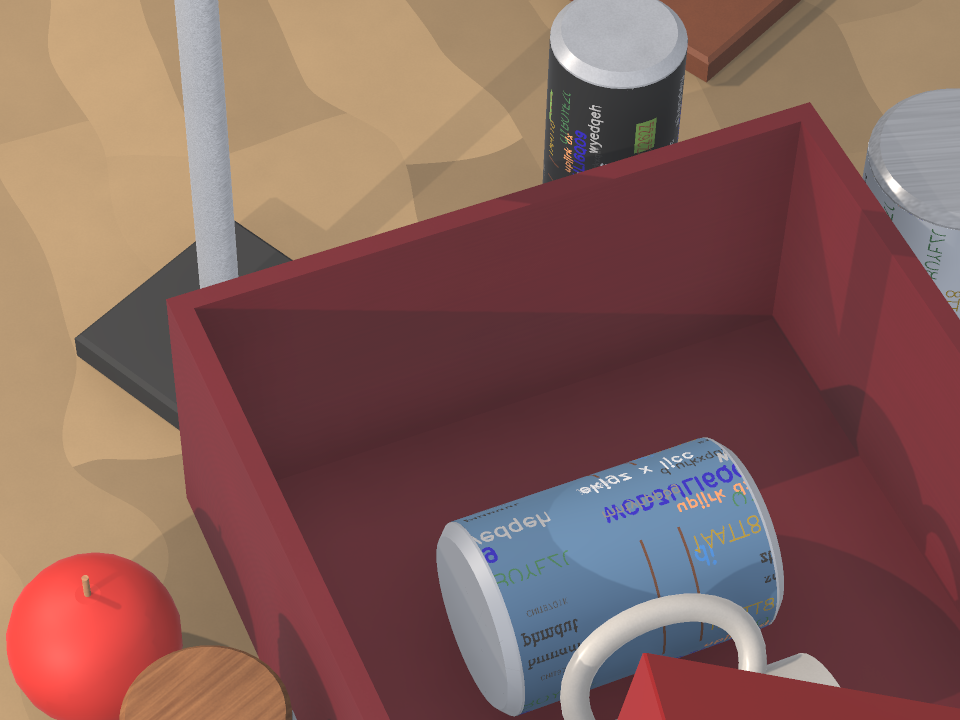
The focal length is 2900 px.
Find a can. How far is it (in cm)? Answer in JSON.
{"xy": [605, 567], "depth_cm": 102.8}
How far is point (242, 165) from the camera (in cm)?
124.7
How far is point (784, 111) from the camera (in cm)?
110.6
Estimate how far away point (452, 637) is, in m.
1.092
